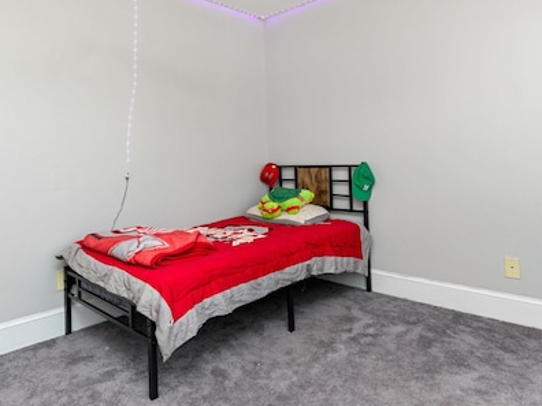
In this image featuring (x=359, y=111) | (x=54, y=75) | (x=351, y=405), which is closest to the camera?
(x=351, y=405)

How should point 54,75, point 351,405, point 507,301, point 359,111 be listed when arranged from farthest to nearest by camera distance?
point 359,111 → point 507,301 → point 54,75 → point 351,405

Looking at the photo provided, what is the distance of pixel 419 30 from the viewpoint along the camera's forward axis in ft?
9.19

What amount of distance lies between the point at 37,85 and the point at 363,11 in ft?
7.84

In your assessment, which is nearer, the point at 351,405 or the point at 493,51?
the point at 351,405

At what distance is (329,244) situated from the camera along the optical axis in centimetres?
277

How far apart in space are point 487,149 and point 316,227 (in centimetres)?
119

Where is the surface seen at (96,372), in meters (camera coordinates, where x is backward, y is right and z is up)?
(-1.95, -0.86, -0.83)

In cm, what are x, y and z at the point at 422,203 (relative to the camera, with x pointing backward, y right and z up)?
(-293, 106, 1)

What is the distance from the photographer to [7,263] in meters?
2.12

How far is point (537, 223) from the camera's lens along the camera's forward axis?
2.52 metres

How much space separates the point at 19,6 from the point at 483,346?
3.19m

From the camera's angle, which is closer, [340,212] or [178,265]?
[178,265]

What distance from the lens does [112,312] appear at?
2.53 m

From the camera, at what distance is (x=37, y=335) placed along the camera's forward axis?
2.25m

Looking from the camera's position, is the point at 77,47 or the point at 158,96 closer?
the point at 77,47

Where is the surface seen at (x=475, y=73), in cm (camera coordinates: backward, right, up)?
(-262, 131, 85)

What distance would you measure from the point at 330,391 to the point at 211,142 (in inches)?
80.1

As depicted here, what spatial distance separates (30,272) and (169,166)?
3.76 ft

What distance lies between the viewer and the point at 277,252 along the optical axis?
2343mm

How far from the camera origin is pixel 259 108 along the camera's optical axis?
365 cm

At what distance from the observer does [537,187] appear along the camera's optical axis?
8.17 ft

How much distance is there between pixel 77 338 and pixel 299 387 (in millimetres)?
1337
